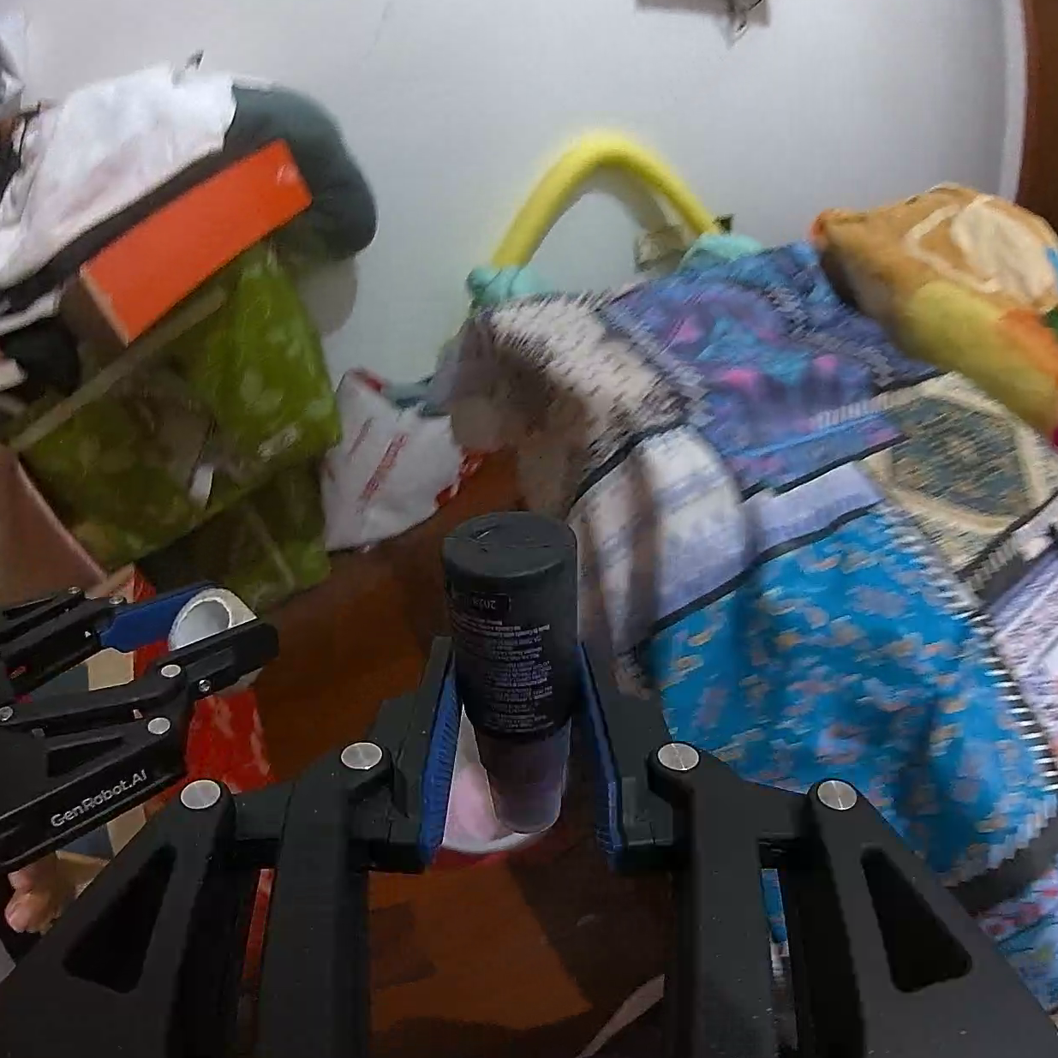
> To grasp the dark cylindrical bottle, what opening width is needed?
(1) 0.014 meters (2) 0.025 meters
(2) 0.025 meters
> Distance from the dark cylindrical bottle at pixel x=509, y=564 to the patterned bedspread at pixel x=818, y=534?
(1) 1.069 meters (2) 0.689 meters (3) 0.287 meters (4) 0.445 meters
(3) 0.287 meters
